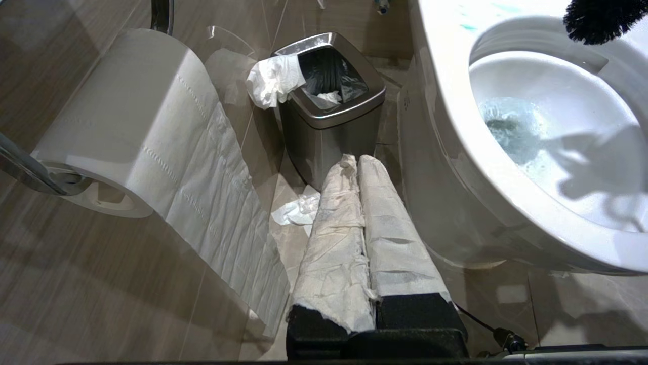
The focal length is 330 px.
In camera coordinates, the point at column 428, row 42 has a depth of 0.518 metres.
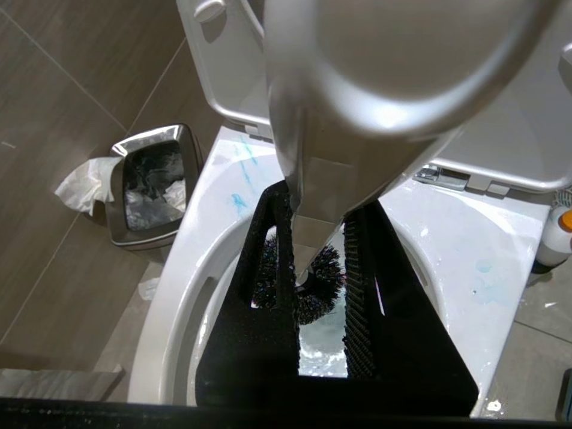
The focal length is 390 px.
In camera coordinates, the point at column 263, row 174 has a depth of 0.495 metres.
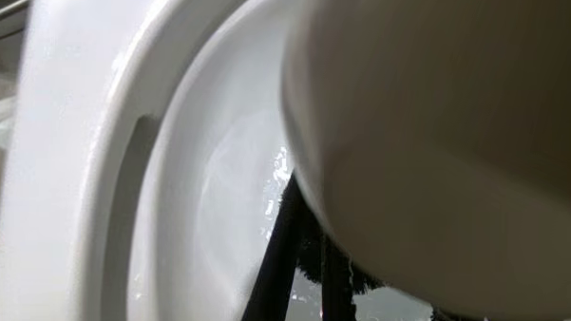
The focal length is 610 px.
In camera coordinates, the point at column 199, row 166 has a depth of 0.386 metres.
